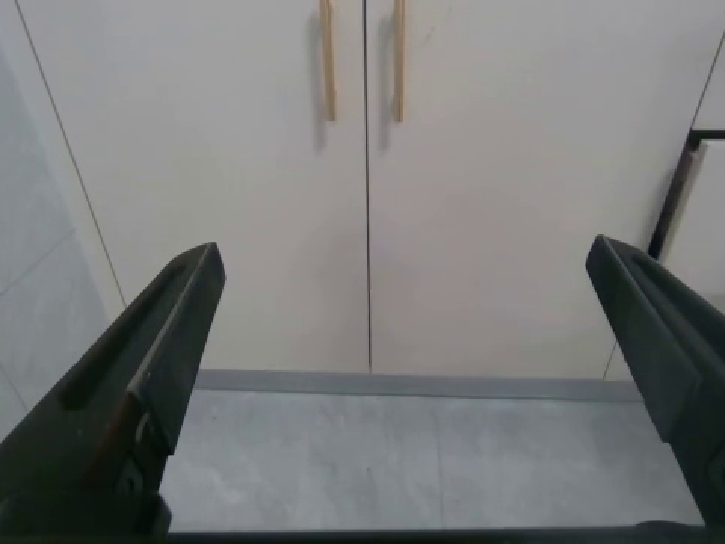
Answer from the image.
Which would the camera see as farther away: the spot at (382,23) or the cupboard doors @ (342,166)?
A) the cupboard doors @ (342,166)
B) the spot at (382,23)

A)

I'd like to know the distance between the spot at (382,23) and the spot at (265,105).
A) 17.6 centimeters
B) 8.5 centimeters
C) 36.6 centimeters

A)

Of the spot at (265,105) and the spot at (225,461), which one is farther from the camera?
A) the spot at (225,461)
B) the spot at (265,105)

A)

